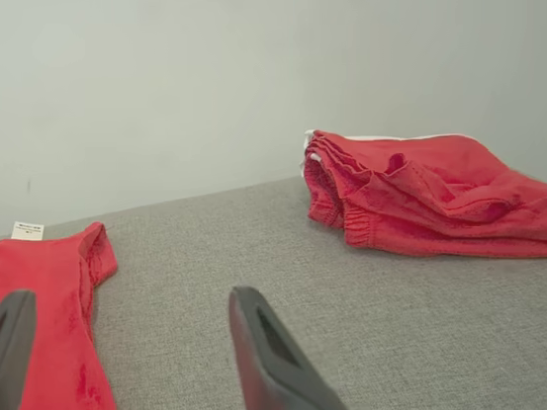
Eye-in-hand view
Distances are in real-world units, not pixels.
1. Compute the norm of the vector from pixel (137,54) to pixel (416,256).
That's roughly 40.6 centimeters.
2. Depth order question: does pixel (128,38) come after pixel (379,386) going away from the camera? (yes/no)
yes
3. Measure the straight-line distance from pixel (186,42) to pixel (212,207).
Somewhere around 24.6 centimeters.
4. Estimate depth: pixel (212,207).
Estimated at 44.8 centimeters.
5. Based on this photo, what's the distance between pixel (128,38) and pixel (269,99)?
Somewhere around 18.4 centimeters.
6. Given pixel (186,42) and pixel (416,256), return the one closer to the camera.
Looks like pixel (416,256).
7. Range to pixel (137,54)?
Its depth is about 58.5 centimeters.
